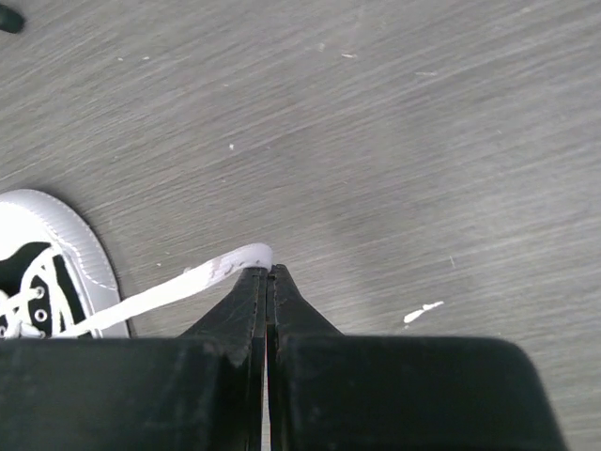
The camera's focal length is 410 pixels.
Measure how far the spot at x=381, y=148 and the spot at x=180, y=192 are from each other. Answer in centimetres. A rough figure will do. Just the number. 14
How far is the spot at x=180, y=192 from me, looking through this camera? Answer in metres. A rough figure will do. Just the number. 0.29
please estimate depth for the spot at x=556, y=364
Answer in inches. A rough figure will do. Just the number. 10
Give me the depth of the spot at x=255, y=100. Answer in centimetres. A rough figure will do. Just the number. 27
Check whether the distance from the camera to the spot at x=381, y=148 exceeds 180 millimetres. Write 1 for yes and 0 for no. 1
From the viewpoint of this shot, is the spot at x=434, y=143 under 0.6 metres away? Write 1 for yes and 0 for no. 1
